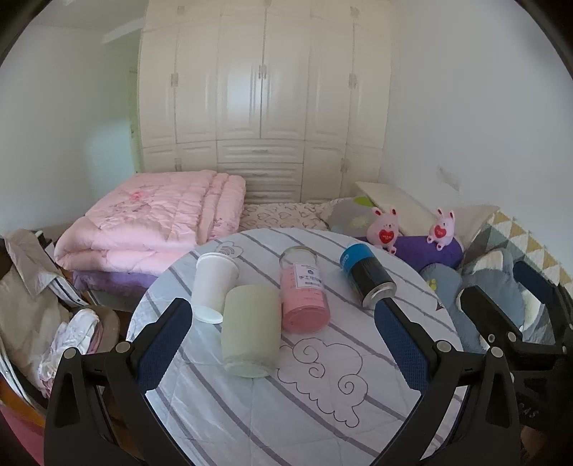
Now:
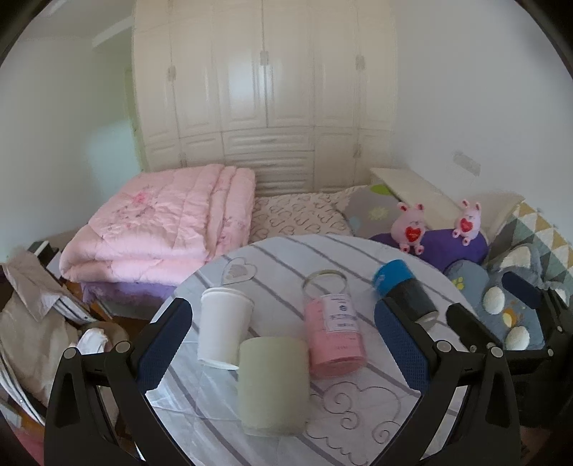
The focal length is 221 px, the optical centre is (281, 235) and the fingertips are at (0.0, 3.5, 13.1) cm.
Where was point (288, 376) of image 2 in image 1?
[262, 316]
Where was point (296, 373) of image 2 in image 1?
[270, 317]
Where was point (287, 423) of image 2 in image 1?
[261, 352]
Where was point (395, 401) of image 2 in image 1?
[358, 358]
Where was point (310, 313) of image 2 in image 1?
[284, 278]
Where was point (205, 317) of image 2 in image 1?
[198, 278]
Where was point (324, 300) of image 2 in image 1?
[295, 266]
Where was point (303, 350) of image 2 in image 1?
[276, 300]
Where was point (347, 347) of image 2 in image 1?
[312, 299]
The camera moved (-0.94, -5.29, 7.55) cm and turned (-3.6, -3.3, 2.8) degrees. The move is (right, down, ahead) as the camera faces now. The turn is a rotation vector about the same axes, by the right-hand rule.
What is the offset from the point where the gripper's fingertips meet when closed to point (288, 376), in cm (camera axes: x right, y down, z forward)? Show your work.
Match in image 1: (262, 316)
Lens distortion: too large to triangulate
Depth ≈ 17.8 cm
Right of the camera ≈ 0.6 cm
Down from the camera ≈ 13.2 cm
Offset = (right, down, depth) − fingertips = (0.6, 13.2, 17.8) − (0.0, 3.5, 13.1) = (0.6, 9.7, 4.7) cm
Between the fingers? no
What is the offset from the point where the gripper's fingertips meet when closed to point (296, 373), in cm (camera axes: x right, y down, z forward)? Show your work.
Match in image 1: (270, 317)
Lens distortion: too large to triangulate
Depth ≈ 18.4 cm
Right of the camera ≈ 1.4 cm
Down from the camera ≈ 13.3 cm
Offset = (right, down, depth) − fingertips = (1.4, 13.3, 18.4) − (0.0, 3.5, 13.1) = (1.4, 9.8, 5.3) cm
Between the fingers? no
